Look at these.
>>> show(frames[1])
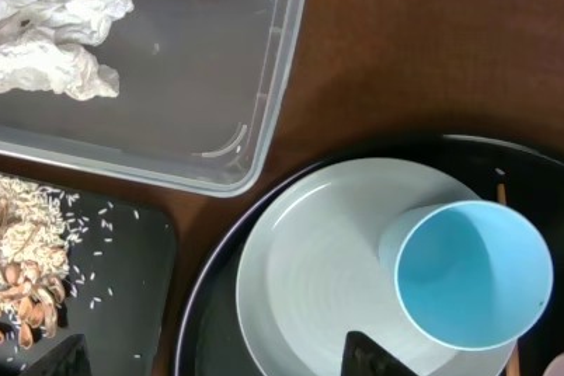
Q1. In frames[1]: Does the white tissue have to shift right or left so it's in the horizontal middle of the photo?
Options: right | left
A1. right

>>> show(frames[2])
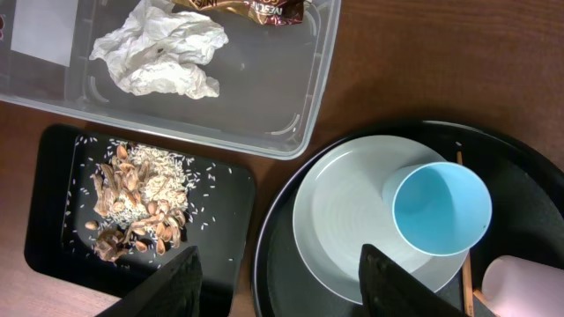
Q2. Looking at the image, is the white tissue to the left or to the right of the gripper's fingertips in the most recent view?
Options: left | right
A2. left

